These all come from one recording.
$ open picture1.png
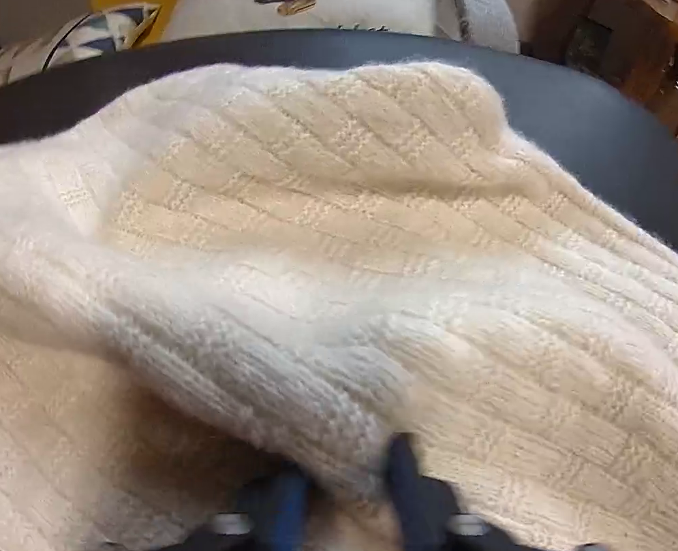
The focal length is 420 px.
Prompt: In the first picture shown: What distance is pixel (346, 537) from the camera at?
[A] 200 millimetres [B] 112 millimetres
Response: B

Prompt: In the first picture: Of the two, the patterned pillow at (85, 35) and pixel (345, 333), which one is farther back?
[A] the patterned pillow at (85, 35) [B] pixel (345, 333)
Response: A

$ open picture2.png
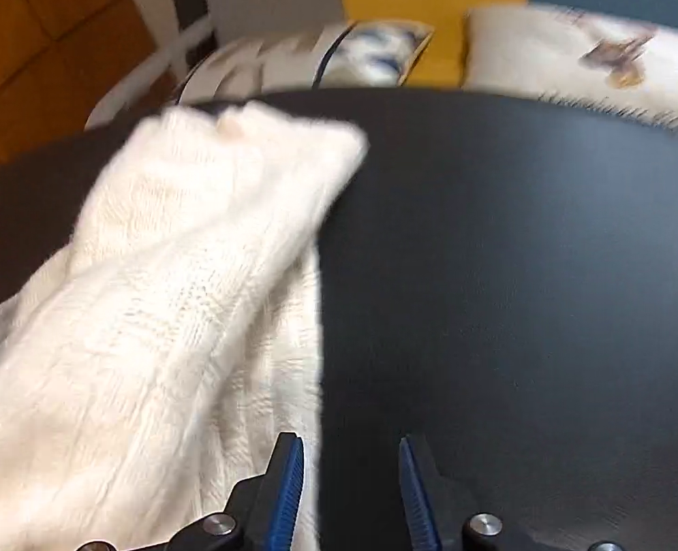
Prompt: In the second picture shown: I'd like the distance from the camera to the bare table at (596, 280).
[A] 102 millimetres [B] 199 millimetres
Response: B

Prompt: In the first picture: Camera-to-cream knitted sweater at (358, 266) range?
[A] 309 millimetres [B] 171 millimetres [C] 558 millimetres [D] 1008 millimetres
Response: B

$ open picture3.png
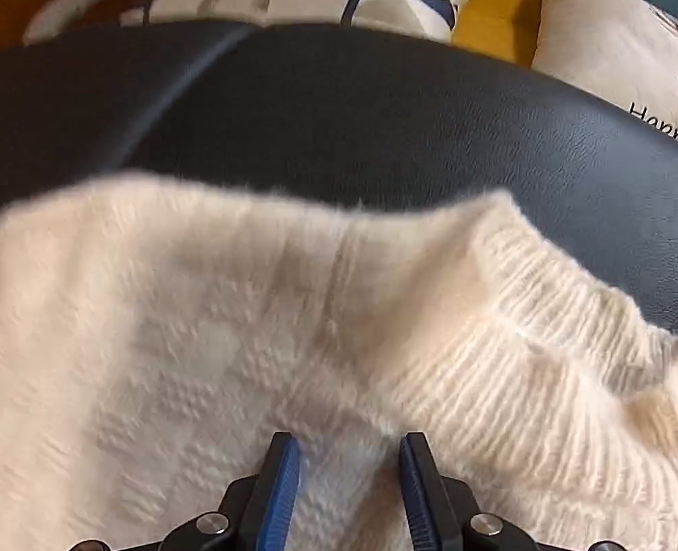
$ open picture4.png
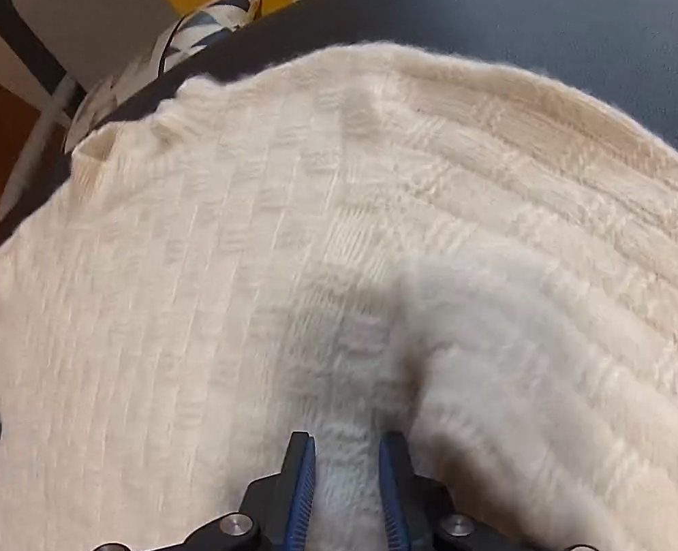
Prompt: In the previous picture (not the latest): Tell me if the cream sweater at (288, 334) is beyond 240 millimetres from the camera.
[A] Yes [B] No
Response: B

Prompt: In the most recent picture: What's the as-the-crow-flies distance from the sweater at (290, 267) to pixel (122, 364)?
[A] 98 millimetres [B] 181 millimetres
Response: A

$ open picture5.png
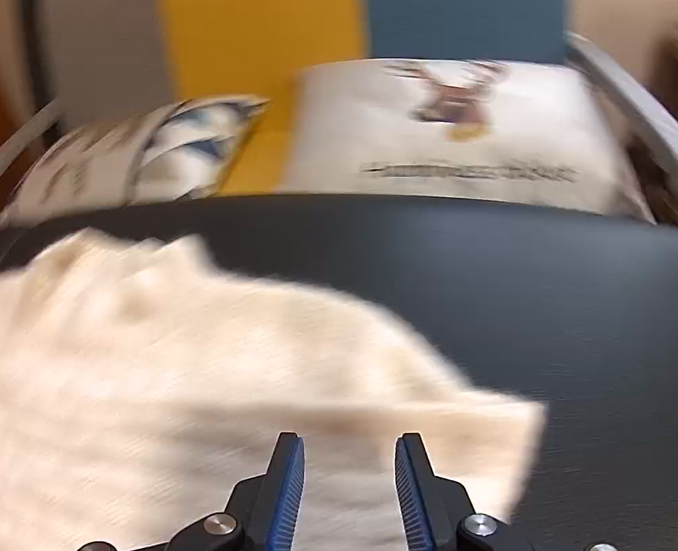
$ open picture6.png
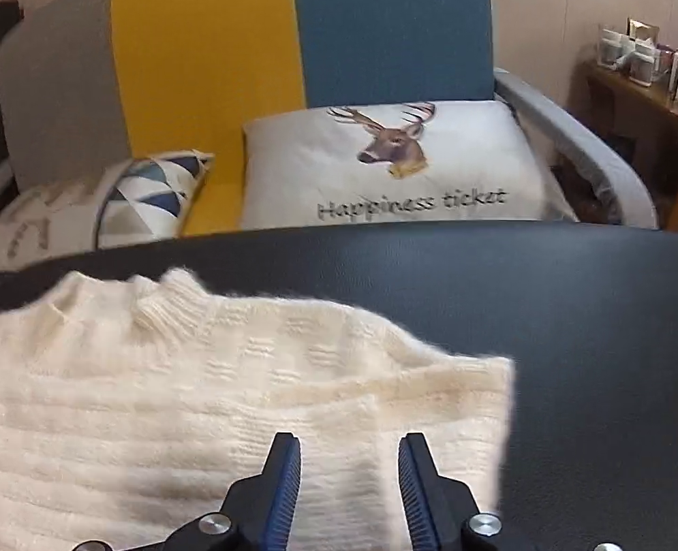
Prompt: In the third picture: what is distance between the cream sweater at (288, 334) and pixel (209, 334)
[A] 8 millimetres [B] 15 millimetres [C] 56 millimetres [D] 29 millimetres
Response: D

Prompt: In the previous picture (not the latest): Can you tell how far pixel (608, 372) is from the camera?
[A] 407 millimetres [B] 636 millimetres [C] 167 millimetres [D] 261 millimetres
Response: C

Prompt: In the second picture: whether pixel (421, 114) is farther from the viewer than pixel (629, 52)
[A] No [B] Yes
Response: A

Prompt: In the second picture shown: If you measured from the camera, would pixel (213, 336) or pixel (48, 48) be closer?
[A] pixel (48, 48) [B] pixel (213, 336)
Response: B

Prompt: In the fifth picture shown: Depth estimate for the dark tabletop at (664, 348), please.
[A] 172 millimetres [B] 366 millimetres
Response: A

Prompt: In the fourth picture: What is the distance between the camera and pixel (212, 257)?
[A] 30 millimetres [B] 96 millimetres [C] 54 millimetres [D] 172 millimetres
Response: D

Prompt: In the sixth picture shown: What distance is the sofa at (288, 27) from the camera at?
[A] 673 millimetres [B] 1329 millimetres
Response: A

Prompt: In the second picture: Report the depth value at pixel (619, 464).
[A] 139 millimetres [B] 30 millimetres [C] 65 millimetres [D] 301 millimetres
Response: A

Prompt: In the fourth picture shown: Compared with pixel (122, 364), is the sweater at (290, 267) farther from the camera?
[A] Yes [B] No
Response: B

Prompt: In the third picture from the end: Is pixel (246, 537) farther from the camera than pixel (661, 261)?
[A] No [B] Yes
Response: A

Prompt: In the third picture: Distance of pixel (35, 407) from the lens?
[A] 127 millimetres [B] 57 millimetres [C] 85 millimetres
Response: A

